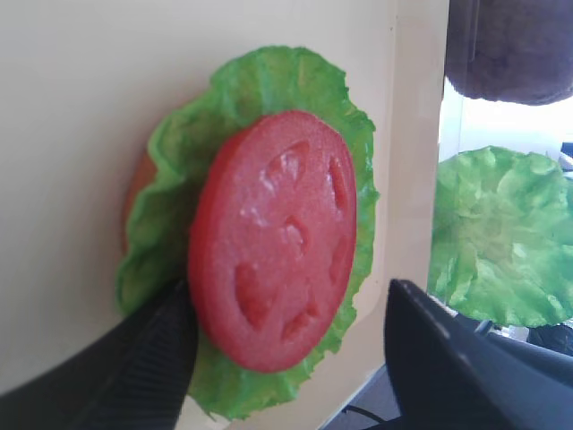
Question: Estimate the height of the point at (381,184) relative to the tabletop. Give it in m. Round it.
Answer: 0.00 metres

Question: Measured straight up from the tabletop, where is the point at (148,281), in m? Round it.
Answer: 0.02 metres

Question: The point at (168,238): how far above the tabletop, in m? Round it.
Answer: 0.02 metres

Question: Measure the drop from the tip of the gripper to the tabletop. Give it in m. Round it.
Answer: 0.04 metres

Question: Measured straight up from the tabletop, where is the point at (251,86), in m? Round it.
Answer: 0.02 metres

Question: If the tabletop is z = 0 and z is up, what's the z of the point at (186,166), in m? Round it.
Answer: 0.02 metres

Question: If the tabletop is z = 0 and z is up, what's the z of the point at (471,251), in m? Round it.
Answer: 0.03 metres

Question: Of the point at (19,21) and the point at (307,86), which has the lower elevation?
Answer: the point at (19,21)

